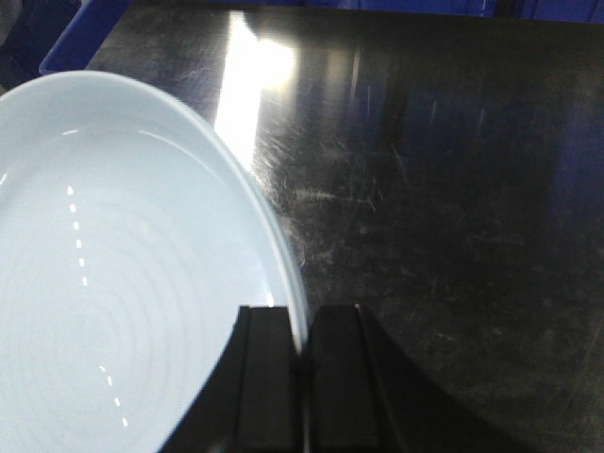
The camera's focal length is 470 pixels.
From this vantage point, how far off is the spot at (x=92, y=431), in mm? Approximately 161 millimeters
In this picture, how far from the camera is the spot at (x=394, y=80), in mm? Approximately 474 millimeters
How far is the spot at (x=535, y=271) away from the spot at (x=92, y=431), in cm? Approximately 30.6 centimeters
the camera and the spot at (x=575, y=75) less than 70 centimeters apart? Yes
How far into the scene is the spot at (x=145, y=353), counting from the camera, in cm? Approximately 16.2 centimeters
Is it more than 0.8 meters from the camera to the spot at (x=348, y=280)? No
